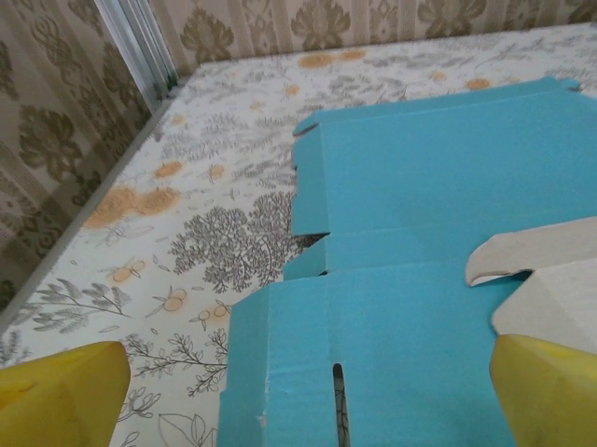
[request] How far from the spot at pixel <118, 131> is the spot at pixel <535, 145> in inches?
[reply] 16 inches
[request] How far from the spot at pixel <266, 422> is the spot at pixel <284, 353> in inches?
[reply] 1 inch
[request] How far from the spot at pixel <72, 18> is the spot at pixel <158, 286> in inches?
[reply] 12 inches
[request] Estimate the distance between the camera and the spot at pixel <118, 131>. Give it in inches.
[reply] 17 inches
